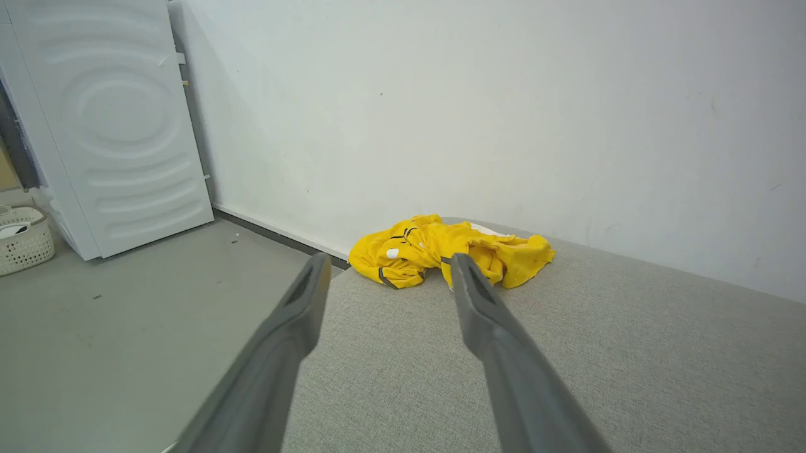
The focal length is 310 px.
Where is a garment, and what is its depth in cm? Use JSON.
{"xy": [393, 255], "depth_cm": 39.8}
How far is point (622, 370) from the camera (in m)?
0.265
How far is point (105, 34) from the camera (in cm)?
96.3
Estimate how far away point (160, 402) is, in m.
0.640
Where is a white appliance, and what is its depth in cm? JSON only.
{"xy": [93, 85], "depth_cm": 96.9}
